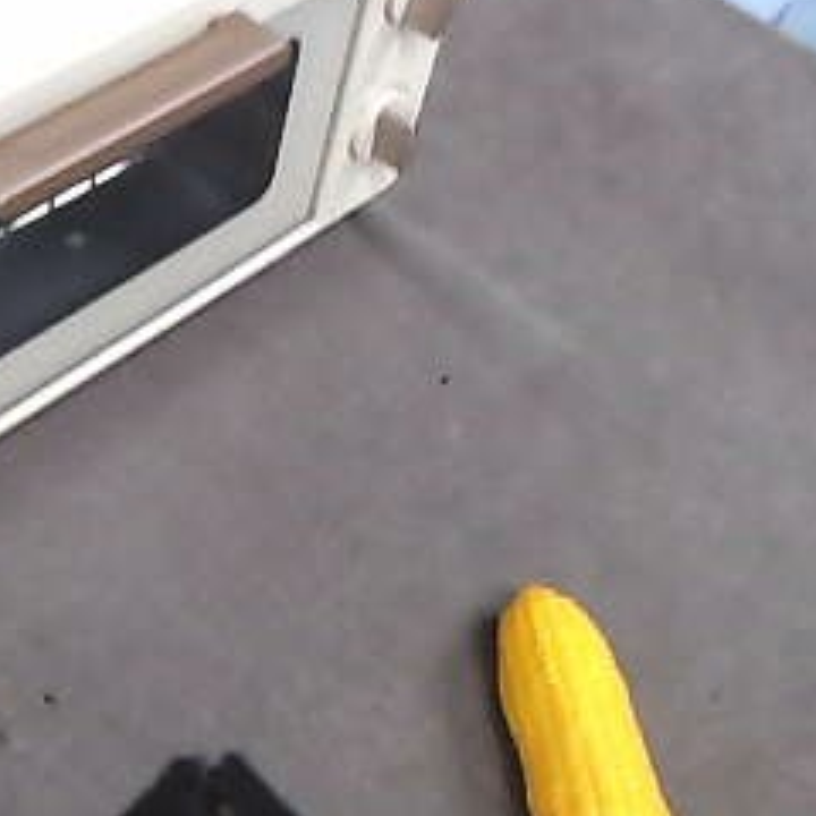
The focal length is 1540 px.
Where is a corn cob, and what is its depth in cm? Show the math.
Position in the image: (583, 746)
Opposite edges: (517, 770), (644, 732)
Apparent size = √((644 − 517)² + (770 − 732)²) = 133 px
Actual size ≈ 4.8 cm
Depth = focal length × actual size ÷ apparent size = 1540 × 4.8 ÷ 133 = 55.6 cm
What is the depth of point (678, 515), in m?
0.672
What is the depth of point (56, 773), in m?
0.563
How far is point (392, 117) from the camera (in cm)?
67.7
